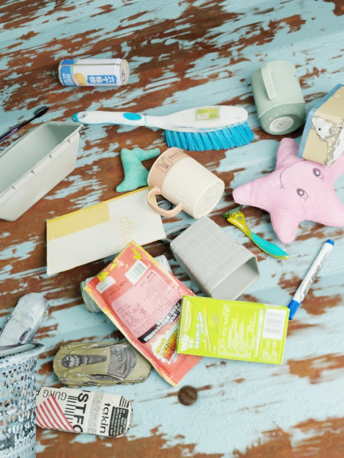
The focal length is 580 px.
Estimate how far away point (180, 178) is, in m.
0.951
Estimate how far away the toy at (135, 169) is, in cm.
107.0
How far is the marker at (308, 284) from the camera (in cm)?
90.7
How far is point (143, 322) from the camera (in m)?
0.852
